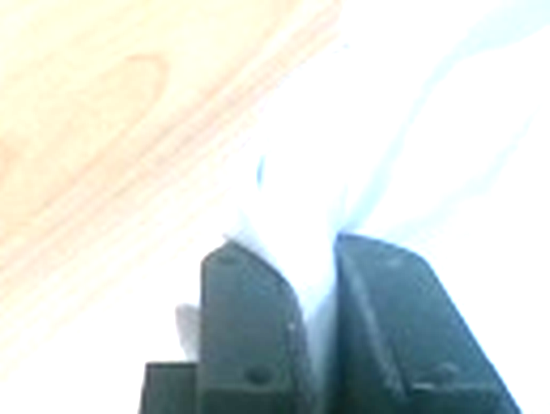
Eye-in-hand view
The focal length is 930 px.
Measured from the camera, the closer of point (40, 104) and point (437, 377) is point (437, 377).
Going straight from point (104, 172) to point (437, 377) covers fourteen centimetres.
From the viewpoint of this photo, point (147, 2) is twenty-three centimetres away.
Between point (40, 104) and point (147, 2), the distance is four centimetres.
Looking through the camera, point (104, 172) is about twenty centimetres away.
